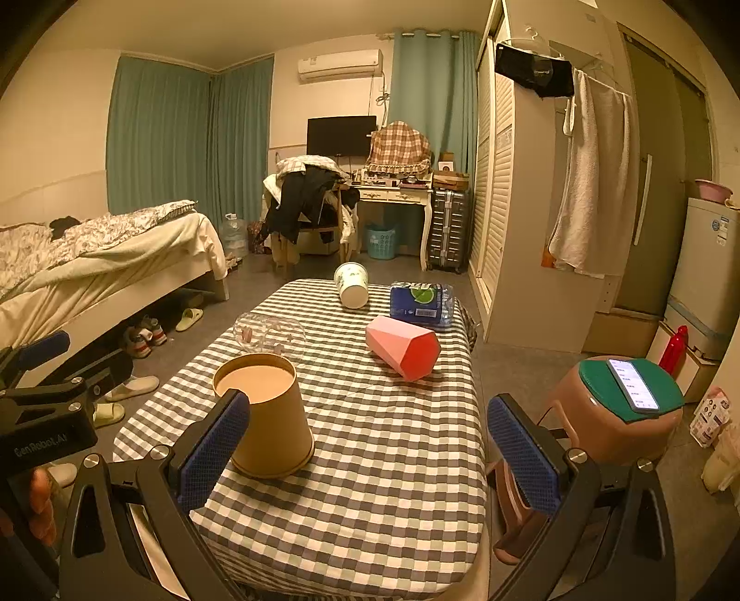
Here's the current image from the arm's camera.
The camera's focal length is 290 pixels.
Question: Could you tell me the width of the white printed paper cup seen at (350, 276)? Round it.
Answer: 6 centimeters

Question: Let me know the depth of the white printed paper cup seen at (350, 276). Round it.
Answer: 55 centimeters

